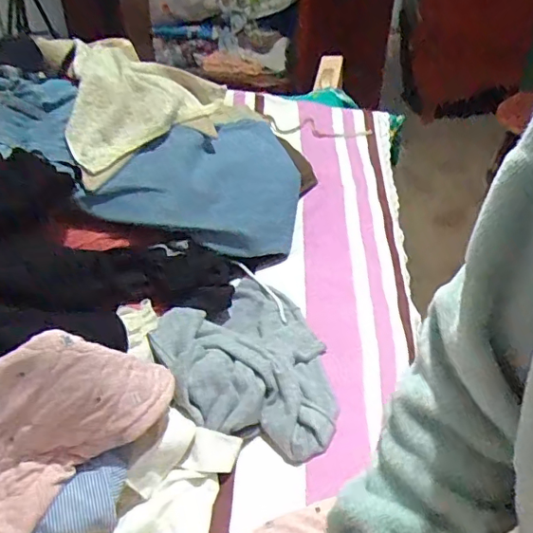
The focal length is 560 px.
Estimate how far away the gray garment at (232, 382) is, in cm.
77.3
